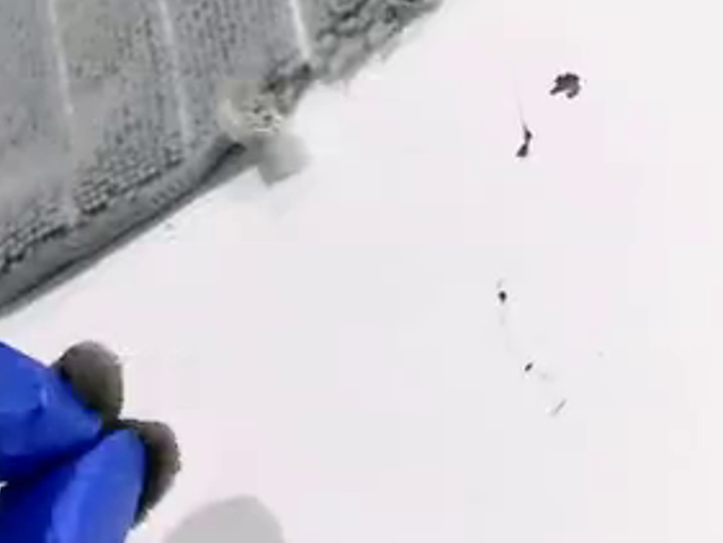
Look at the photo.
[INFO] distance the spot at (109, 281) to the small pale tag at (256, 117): 3.9cm
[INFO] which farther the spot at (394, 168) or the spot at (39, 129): The spot at (39, 129)
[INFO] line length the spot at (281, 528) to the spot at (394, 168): 5.2cm
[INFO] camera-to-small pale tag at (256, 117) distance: 17.7cm
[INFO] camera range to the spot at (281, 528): 15.3cm
